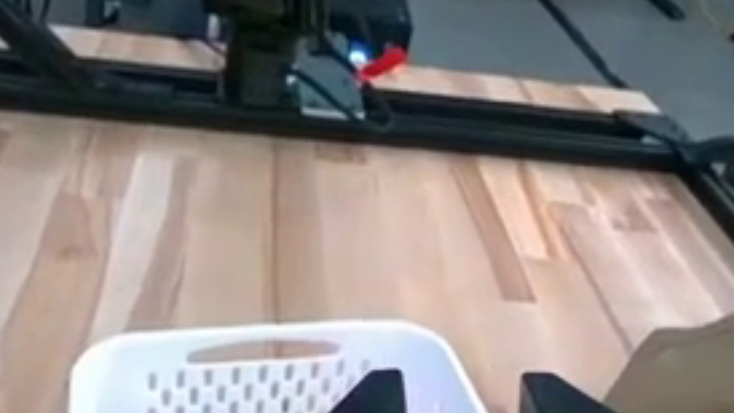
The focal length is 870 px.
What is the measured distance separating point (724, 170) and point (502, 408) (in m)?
0.391

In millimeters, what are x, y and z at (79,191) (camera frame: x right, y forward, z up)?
(-188, 580, 9)

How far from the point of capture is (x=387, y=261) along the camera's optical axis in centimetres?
56.5

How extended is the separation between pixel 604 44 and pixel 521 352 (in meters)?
3.773

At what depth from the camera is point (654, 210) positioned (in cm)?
68.6

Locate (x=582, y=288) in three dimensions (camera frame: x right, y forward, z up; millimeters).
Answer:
(144, 572, -54)

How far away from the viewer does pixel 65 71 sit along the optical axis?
66.3cm

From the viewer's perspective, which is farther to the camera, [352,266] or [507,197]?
[507,197]

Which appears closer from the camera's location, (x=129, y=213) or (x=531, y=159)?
(x=129, y=213)

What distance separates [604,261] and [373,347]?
0.974 ft

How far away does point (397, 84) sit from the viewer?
0.799 meters

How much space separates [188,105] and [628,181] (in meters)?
0.363

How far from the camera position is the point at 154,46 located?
79.5 centimetres

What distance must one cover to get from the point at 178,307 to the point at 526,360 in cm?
20.0

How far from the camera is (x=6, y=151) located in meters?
0.610

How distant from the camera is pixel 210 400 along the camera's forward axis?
35.0 centimetres

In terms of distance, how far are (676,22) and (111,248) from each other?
4.538m

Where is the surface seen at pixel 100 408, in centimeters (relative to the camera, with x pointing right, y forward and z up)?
(-10.0, 32.7, -7.6)

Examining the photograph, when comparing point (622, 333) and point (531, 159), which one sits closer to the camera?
point (622, 333)

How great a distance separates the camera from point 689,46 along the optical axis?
4225mm

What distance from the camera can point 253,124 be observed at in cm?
68.7

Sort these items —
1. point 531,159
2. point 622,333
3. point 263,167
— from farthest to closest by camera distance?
point 531,159 > point 263,167 > point 622,333

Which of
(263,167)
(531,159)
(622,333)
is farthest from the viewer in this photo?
(531,159)
